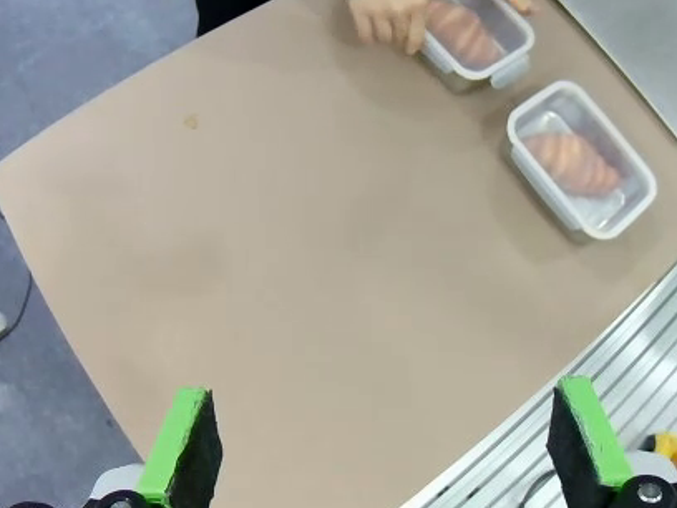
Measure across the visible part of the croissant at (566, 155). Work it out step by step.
Real size ~ 10.7 cm
Edges: (546, 135), (604, 194)
Size in the image = sqrt((604 - 546)**2 + (194 - 135)**2) = 83 px
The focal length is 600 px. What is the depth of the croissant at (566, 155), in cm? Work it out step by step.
Depth = focal length * real size / size in the image = 600 * 10.7 / 83 = 77.3 cm
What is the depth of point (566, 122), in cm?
76.2
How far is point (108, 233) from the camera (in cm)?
63.3
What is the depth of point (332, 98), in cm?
72.5
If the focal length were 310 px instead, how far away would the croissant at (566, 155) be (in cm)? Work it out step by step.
Depth = focal length * real size / size in the image = 310 * 10.7 / 83 = 40.0 cm
